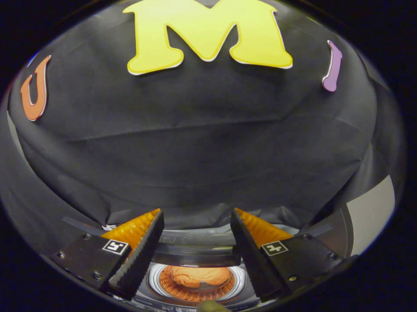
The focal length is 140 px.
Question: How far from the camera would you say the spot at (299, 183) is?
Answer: Roughly 61.5 centimetres.

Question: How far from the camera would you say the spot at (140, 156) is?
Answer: Roughly 40.4 centimetres.

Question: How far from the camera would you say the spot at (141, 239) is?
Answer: Roughly 8.2 centimetres.

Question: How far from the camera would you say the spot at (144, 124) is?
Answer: Roughly 33.1 centimetres.

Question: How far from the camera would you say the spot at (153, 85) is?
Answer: Roughly 26.1 centimetres.

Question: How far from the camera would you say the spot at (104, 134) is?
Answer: Roughly 33.0 centimetres.

